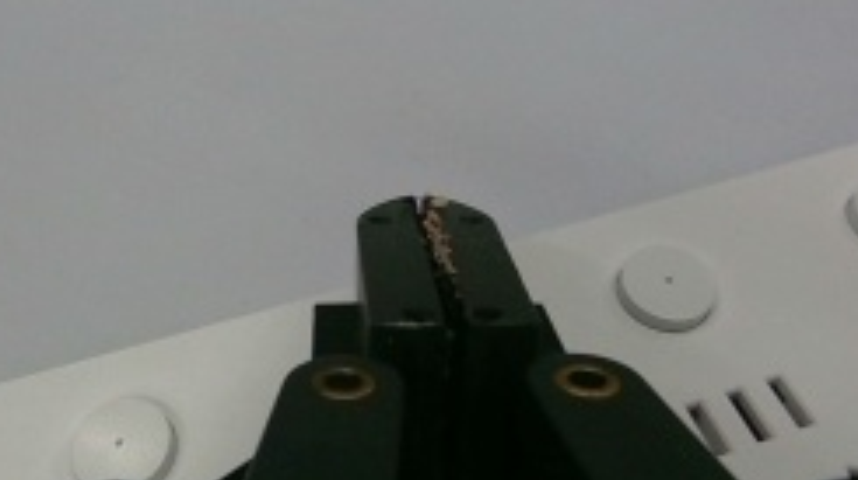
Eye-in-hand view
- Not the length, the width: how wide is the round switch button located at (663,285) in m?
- 0.014m, roughly.
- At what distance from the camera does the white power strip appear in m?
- I'd estimate 0.115m.
